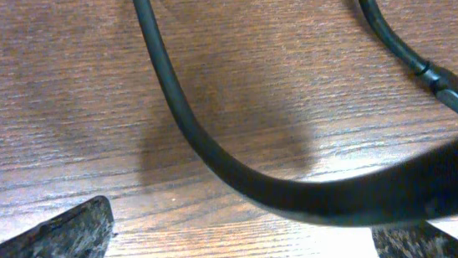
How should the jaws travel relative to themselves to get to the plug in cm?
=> Right by 8.8cm, up by 3.2cm, forward by 3.8cm
